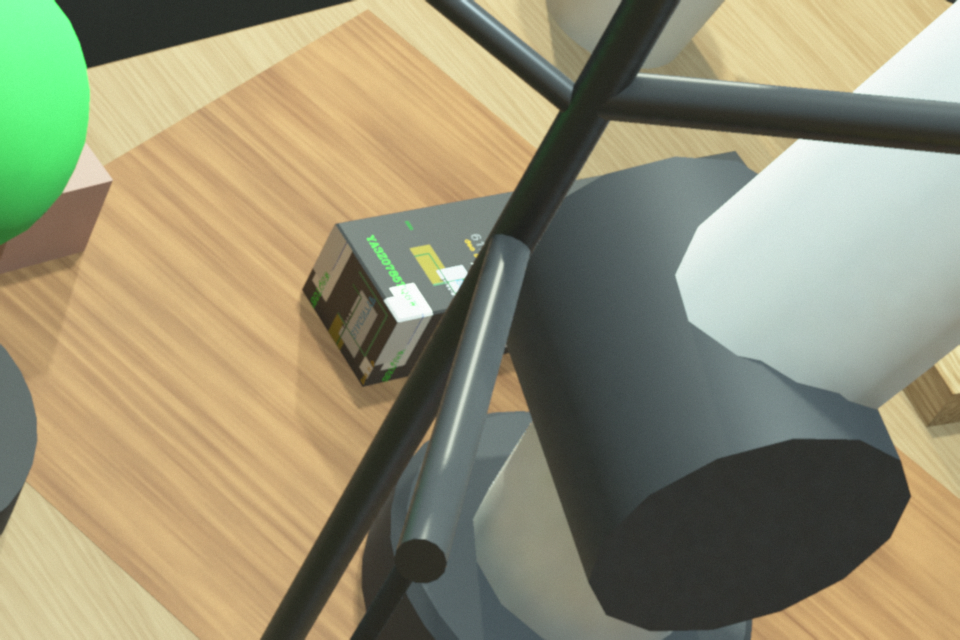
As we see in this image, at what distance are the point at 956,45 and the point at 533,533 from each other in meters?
0.202

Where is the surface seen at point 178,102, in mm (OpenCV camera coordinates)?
(-111, -80, 924)

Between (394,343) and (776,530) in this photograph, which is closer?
(776,530)

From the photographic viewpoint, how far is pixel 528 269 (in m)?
0.742

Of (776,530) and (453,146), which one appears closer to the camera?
(776,530)

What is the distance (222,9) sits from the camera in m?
1.303

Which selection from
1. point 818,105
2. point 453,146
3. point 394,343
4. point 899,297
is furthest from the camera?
point 453,146

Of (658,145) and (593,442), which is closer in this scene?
(593,442)

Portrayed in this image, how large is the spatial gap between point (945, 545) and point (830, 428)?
0.257 m

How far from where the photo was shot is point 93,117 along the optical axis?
901 millimetres

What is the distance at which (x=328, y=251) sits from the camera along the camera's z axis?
2.839ft

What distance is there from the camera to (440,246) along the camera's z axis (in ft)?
2.857

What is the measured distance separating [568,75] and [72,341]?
282 millimetres

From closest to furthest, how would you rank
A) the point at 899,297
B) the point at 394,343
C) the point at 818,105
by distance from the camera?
the point at 818,105, the point at 899,297, the point at 394,343

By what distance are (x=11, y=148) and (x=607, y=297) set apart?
0.866ft

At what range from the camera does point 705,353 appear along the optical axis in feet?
2.282

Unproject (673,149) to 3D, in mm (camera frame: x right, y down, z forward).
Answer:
(79, -69, 1018)

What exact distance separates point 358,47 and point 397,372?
0.172 metres

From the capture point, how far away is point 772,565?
28.72 inches

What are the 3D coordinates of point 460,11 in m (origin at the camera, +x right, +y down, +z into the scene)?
(-0.004, -0.057, 0.459)

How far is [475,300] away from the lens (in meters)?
0.466

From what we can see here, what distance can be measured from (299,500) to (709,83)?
389mm

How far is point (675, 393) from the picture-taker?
69.0cm
